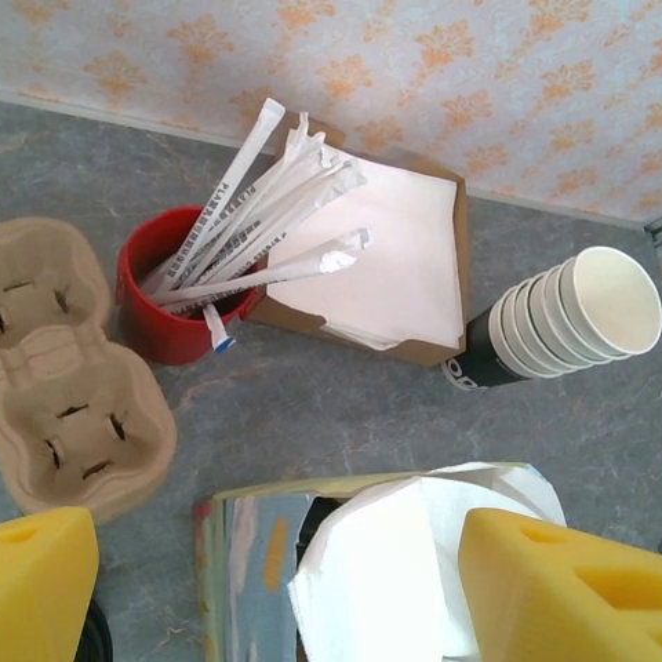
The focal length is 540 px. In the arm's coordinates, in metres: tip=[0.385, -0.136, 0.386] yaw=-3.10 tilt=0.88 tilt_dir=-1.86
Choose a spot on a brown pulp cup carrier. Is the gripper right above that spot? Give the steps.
Brown pulp cup carrier: pixel (79, 417)
Spot straight below the gripper: (108, 536)
Gap right in the image: about -0.033 m
Gap up in the image: about 0.077 m
Image right, in the arm's axes = (cos(yaw), sin(yaw)) = (cos(-3.10), sin(-3.10)) = (-0.999, -0.042)
Image up, in the arm's axes = (-sin(yaw), cos(yaw)) = (0.042, -0.999)
Move = gap right * image right + gap up * image up = -0.033 * (-0.999, -0.042) + 0.077 * (0.042, -0.999) = (0.036, -0.076) m
New position = tip + move = (0.385, -0.136) + (0.036, -0.076) = (0.421, -0.212) m
Length of the move = sqrt(0.036^2 + (-0.076)^2) = 0.084 m
Lined up (within 0.02 m)? 0.084 >= 0.02, so no
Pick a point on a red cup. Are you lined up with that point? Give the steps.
Red cup: pixel (164, 338)
Spot straight below the gripper: (108, 536)
Gap right in the image: about 0.022 m
Gap up in the image: about 0.141 m
Image right, in the arm's axes = (cos(yaw), sin(yaw)) = (cos(-3.10), sin(-3.10)) = (-0.999, -0.042)
Image up, in the arm's axes = (-sin(yaw), cos(yaw)) = (0.042, -0.999)
Move = gap right * image right + gap up * image up = 0.022 * (-0.999, -0.042) + 0.141 * (0.042, -0.999) = (-0.016, -0.142) m
New position = tip + move = (0.385, -0.136) + (-0.016, -0.142) = (0.369, -0.278) m
Length of the move = sqrt((-0.016)^2 + (-0.142)^2) = 0.143 m
Lined up (within 0.02 m)? 0.143 >= 0.02, so no
